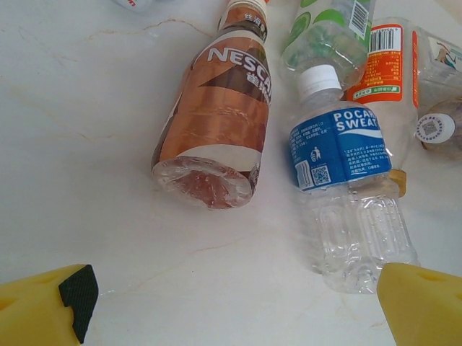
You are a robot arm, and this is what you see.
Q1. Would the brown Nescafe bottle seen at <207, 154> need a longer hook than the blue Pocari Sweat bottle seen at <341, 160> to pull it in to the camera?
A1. No.

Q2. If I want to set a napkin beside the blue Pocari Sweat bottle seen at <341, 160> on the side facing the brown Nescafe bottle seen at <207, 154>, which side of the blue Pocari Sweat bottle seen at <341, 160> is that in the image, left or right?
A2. Left.

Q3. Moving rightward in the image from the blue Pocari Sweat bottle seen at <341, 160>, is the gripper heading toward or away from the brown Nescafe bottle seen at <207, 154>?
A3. Away from.

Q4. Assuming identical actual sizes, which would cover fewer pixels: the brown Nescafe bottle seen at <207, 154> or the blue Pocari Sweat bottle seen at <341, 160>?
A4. The blue Pocari Sweat bottle.

